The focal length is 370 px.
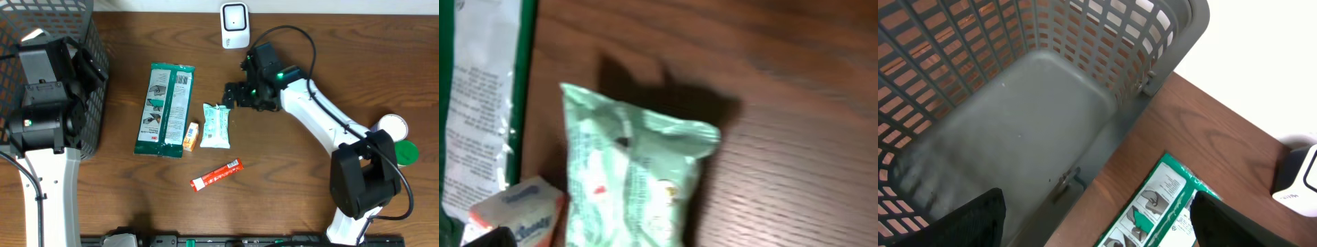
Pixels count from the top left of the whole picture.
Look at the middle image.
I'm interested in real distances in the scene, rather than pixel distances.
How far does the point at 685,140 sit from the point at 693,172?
1.5 centimetres

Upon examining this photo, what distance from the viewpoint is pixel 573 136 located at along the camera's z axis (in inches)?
7.49

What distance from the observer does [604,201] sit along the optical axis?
0.19 m

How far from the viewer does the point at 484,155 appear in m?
0.25

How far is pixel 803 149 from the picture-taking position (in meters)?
0.16

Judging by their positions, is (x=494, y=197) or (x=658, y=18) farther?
(x=494, y=197)

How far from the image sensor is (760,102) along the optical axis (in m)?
0.17

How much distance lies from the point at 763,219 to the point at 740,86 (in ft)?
0.22

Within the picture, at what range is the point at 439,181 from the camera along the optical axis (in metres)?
0.28

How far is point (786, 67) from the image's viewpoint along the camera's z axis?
161mm

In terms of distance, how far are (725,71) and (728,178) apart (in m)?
0.05

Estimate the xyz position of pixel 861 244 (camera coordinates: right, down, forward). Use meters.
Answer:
(0.092, 0.055, 0.158)

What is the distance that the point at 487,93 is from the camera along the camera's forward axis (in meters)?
0.24

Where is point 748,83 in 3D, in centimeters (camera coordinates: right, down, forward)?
(4.3, -1.9, 17.0)

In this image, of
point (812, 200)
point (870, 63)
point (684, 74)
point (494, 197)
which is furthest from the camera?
point (494, 197)

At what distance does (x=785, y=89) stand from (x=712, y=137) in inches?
1.60

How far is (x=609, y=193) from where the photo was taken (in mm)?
188

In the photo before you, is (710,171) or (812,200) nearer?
(812,200)

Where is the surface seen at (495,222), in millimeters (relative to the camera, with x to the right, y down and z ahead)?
(-83, 51, 198)

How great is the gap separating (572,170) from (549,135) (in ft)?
0.16

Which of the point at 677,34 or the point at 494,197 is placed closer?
the point at 677,34

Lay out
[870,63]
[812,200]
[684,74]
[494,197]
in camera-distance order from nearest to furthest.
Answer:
[870,63] → [812,200] → [684,74] → [494,197]

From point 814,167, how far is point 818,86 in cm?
3.7
